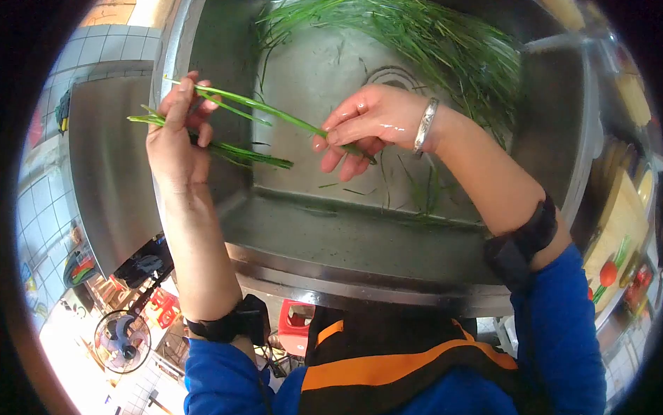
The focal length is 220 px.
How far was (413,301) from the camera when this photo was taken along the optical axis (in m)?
0.25

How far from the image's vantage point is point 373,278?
0.24m

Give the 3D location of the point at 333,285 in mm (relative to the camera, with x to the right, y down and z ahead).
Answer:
(1, 97, 254)

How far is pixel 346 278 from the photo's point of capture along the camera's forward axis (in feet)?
0.82

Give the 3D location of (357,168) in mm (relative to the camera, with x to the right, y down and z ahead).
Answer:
(26, -39, 211)

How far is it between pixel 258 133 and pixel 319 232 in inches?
8.54

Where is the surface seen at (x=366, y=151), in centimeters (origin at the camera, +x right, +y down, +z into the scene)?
(3.5, -5.7, 21.2)

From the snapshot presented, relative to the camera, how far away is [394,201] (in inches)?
14.49

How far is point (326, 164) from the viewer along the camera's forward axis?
208mm

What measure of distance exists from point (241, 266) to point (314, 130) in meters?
0.20

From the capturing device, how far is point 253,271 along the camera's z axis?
0.27 meters

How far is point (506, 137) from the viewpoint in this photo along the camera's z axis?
0.27m

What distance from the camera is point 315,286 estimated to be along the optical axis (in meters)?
0.26

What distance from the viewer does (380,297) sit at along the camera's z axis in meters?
0.25
